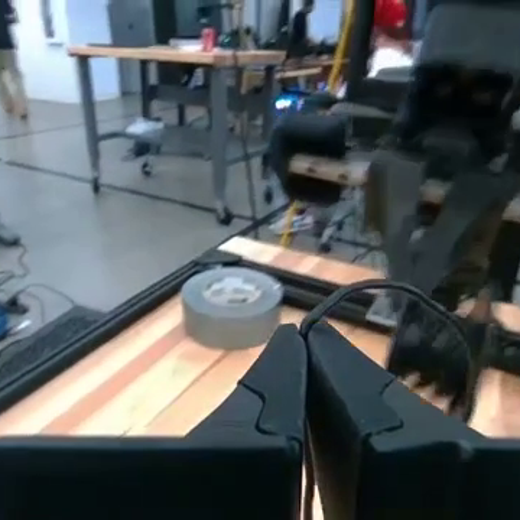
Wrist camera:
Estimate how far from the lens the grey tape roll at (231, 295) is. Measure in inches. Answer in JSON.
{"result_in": 25.0}

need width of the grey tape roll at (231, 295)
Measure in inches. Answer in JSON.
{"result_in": 4.8}

